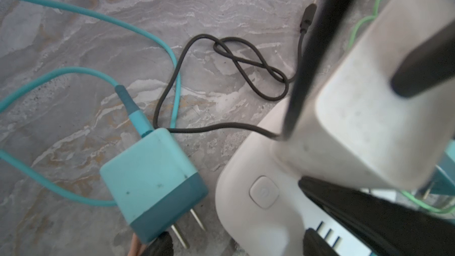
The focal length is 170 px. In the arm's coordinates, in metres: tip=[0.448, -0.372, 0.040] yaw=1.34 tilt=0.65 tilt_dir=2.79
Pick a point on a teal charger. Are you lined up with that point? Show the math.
Teal charger: at (152, 178)
Spot straight below the gripper: (236, 239)
Gap right in the image ~ -0.044 m
Gap up in the image ~ 0.032 m
Image right, in the arm's axes = (cos(yaw), sin(yaw)) = (cos(1.34), sin(1.34)) = (0.229, 0.973)
Image up, in the arm's axes = (-sin(yaw), cos(yaw)) = (-0.973, 0.229)
Move = gap right * image right + gap up * image up = -0.044 * (0.229, 0.973) + 0.032 * (-0.973, 0.229) = (-0.041, -0.035) m
Target = tip + move = (0.448, -0.372) + (-0.041, -0.035) = (0.407, -0.407) m
Length of the move = sqrt((-0.041)**2 + (-0.035)**2) = 0.054 m
Lined up (within 0.02 m)? 0.054 >= 0.02, so no
